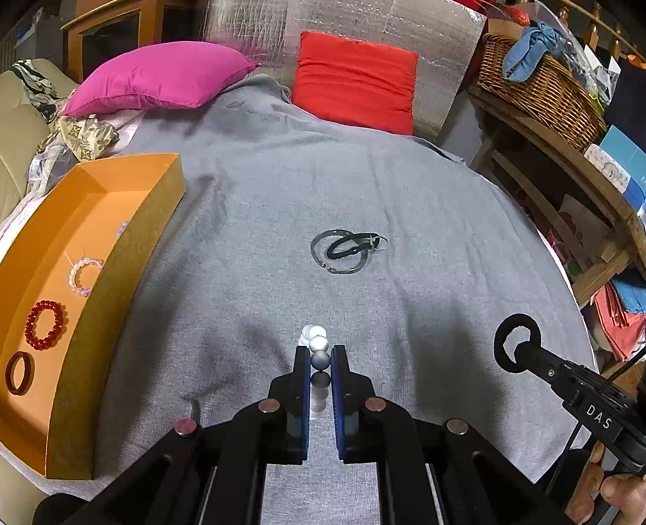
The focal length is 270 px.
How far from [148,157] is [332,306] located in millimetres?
302

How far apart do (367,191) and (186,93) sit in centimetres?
36.0

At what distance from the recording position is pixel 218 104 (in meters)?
0.477

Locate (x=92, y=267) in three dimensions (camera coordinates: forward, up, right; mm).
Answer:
(219, 2, -259)

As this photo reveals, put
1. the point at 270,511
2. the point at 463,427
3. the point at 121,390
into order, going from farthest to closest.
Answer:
the point at 121,390 > the point at 270,511 > the point at 463,427

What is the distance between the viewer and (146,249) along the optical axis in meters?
0.236

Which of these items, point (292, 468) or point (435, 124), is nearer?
point (292, 468)

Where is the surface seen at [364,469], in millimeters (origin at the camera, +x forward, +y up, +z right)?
(160, -159, 33)

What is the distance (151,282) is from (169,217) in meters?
0.099

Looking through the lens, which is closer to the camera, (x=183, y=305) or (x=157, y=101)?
(x=183, y=305)

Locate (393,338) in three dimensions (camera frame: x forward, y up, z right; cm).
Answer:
(23.9, -7.1, 6.7)

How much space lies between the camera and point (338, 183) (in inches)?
15.97

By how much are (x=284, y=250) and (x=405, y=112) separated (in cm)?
73.4

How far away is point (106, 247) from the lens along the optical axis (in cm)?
24.1

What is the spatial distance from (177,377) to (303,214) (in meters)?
0.240

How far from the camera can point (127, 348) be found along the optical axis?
17.8cm

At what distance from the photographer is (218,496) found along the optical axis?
37 millimetres

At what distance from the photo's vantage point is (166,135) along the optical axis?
43.6cm

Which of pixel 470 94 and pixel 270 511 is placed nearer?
pixel 270 511

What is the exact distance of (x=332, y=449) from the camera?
0.168 metres

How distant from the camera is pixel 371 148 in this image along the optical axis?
0.550 m

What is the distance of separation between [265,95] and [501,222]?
2.008ft

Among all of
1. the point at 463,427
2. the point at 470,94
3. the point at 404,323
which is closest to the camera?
the point at 463,427
